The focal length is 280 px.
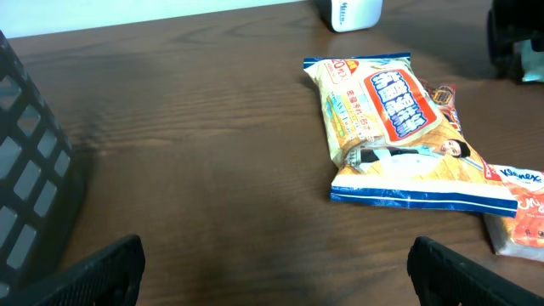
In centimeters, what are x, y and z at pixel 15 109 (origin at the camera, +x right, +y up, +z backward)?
(-16.5, 2.8, -17.4)

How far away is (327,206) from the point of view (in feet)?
0.81

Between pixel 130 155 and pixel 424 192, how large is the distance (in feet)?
0.93

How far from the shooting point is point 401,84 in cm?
26.1

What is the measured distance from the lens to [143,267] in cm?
10.1

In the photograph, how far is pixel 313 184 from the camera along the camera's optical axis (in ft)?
0.86

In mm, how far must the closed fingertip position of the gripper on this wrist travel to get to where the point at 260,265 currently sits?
130

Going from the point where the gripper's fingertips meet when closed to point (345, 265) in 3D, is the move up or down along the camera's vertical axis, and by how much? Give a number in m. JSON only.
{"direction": "down", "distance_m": 0.053}

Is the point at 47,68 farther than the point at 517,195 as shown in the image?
Yes

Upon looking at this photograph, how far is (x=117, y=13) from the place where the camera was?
50.4 cm

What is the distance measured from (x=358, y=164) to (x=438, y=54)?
12.05 inches

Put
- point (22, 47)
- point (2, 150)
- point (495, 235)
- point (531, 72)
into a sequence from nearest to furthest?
point (2, 150)
point (495, 235)
point (531, 72)
point (22, 47)

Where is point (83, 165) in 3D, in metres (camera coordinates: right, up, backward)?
(-0.199, -0.013, -0.286)

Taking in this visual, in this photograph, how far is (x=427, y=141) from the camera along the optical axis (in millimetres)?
220

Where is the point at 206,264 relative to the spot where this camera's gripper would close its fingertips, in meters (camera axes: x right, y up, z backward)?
(-0.052, -0.054, -0.120)

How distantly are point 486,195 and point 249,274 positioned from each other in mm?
187

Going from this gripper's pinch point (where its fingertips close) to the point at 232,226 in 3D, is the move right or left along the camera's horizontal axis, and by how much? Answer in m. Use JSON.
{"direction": "left", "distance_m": 0.035}

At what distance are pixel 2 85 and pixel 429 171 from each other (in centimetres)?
29.1

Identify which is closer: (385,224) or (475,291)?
(475,291)

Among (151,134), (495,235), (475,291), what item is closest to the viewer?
(475,291)

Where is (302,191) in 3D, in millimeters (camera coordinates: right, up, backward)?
(26, -36, -258)

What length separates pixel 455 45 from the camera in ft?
1.39

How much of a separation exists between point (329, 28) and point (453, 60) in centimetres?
19.9

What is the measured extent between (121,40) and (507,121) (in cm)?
57.3

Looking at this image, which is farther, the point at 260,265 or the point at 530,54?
the point at 530,54

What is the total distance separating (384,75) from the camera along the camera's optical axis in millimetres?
275

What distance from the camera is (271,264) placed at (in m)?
0.21
